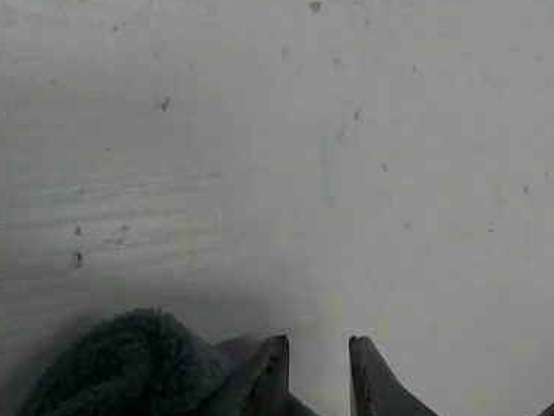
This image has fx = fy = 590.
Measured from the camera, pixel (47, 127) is 0.112 metres away.
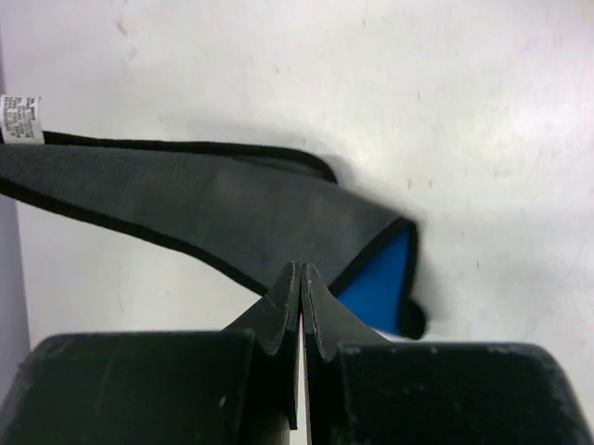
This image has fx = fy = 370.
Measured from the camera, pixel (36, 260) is 0.585 metres away.
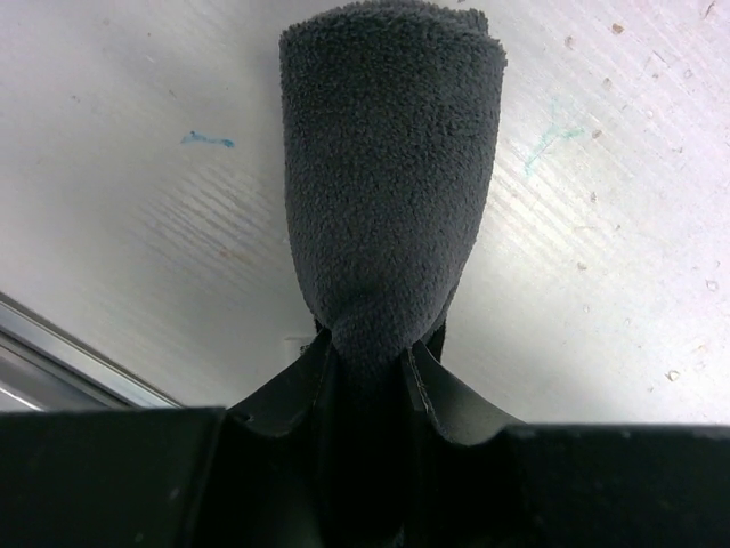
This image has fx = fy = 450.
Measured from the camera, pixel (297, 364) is 0.106 metres away.
